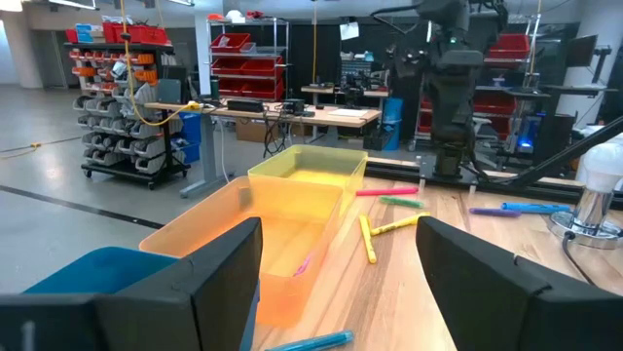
nearer to lens (the spot at (33, 54) / the spot at (243, 268)): The spot at (243, 268).
farther from lens, the spot at (54, 220) or the spot at (170, 121): The spot at (170, 121).
true distance the spot at (54, 220) to the spot at (170, 121): 1.25 metres.
the spot at (203, 184) range from camera: 2.96 metres.
closer to camera (the spot at (249, 207) vs the spot at (157, 255)): The spot at (157, 255).
straight-line distance the spot at (203, 184) to the spot at (157, 255): 2.79 metres.
